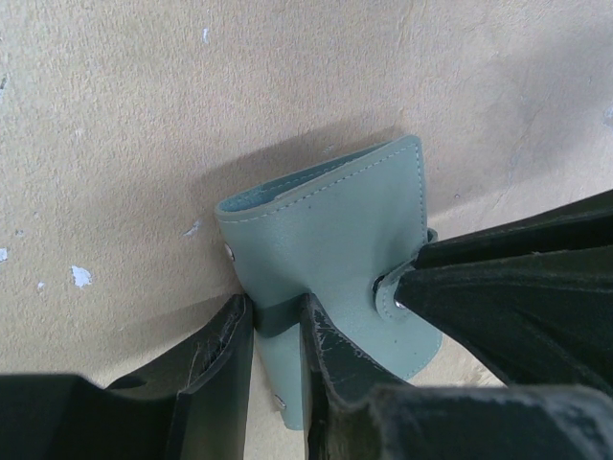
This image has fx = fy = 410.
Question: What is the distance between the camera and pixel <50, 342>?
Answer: 0.125 m

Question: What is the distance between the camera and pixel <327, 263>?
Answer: 0.141 m

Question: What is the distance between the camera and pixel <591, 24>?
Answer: 0.190 m

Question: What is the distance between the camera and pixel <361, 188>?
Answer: 0.138 m

